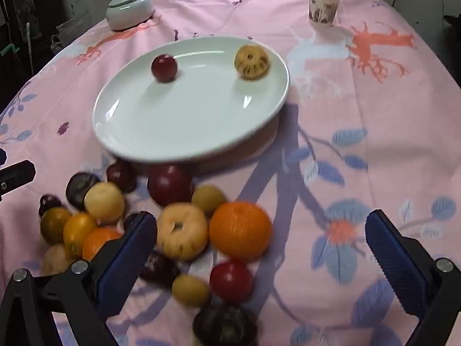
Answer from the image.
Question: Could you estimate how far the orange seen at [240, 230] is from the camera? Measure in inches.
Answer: 6.5

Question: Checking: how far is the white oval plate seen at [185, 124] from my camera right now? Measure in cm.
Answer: 28.0

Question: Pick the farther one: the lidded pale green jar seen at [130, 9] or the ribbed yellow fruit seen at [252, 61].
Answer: lidded pale green jar

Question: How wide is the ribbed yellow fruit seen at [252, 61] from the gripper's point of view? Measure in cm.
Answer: 4.9

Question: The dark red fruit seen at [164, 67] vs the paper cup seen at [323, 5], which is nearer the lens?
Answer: dark red fruit

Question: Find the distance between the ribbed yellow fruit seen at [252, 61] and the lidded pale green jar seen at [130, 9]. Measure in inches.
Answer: 17.6

